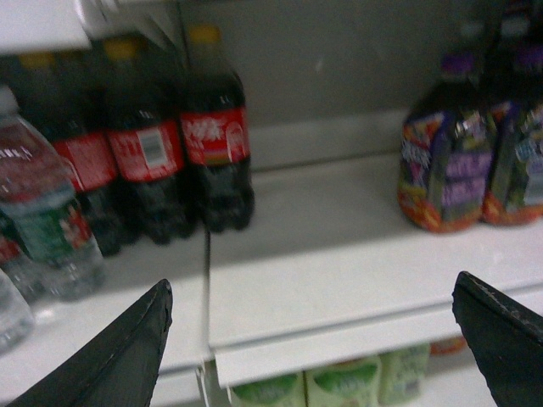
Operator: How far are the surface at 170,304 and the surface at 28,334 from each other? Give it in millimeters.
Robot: ~330 millimetres
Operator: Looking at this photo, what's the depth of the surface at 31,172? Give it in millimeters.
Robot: ~300 millimetres
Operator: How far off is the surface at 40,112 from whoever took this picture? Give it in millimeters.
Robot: ~338 millimetres
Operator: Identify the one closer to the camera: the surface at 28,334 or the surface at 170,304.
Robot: The surface at 170,304
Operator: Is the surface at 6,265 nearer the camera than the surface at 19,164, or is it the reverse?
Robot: The surface at 19,164
